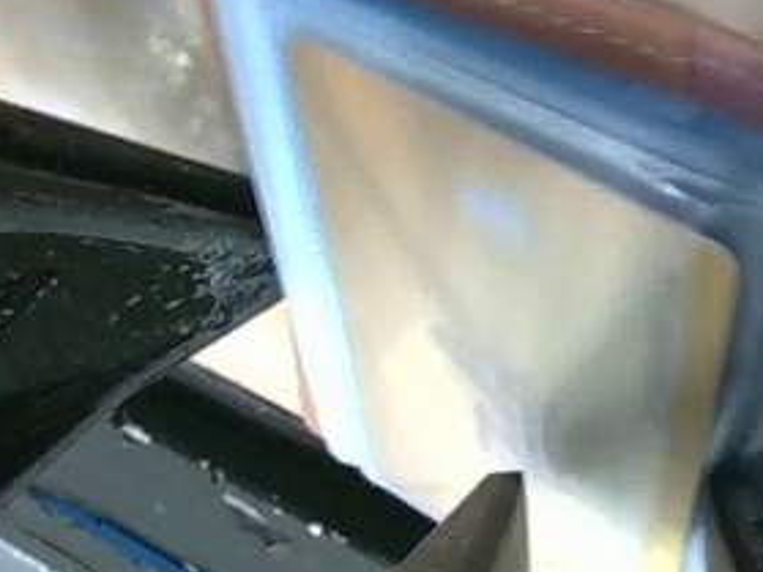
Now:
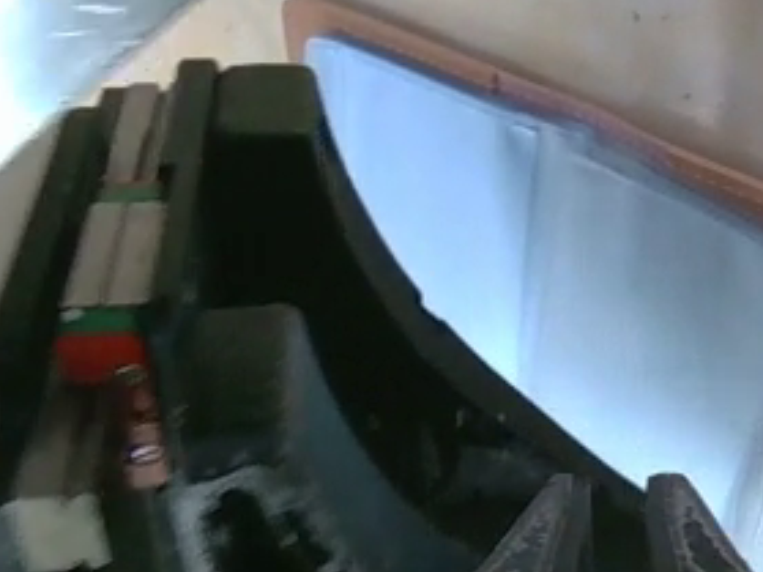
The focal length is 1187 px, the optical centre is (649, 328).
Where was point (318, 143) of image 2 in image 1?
moved
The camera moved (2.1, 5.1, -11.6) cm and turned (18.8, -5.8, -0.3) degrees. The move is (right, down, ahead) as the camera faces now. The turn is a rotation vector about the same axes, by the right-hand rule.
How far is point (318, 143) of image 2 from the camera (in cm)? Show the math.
Same point in image 1: it moved, so can't triangulate
Estimated depth: about 14.6 cm
